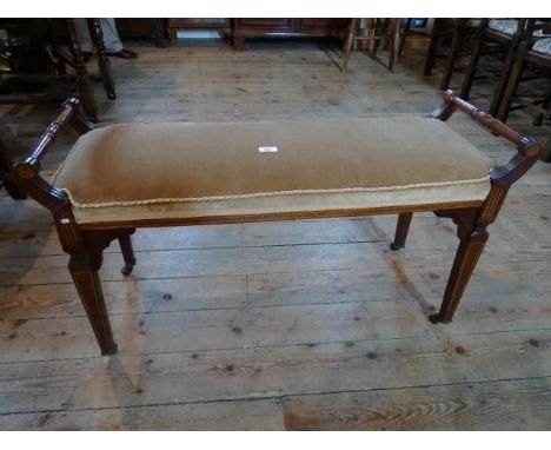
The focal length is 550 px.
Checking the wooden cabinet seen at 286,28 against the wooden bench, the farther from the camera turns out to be the wooden cabinet.
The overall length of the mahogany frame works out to 92.7 centimetres.
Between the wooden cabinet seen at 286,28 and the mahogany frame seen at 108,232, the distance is 291.7 centimetres.
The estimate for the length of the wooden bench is 102.4 centimetres.
